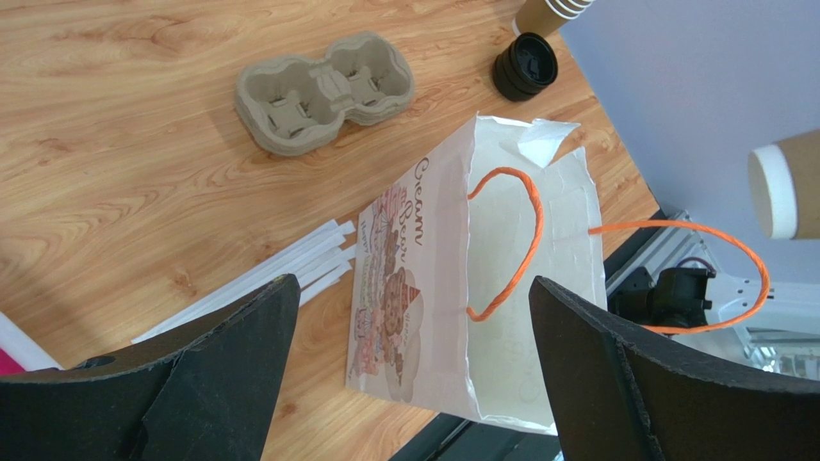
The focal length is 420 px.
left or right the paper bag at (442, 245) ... Right
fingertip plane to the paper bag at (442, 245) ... 10.3 cm
